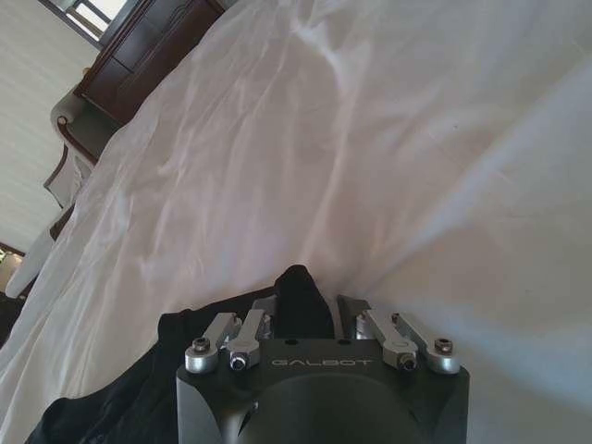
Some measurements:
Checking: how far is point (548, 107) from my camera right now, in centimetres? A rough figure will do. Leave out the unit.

17

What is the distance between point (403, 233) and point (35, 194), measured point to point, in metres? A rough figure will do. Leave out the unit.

4.01

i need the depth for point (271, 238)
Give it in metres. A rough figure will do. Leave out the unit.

0.29

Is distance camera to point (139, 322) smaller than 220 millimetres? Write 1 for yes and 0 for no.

0

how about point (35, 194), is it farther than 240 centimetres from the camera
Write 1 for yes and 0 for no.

1

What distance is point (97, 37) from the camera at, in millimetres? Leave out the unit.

2662

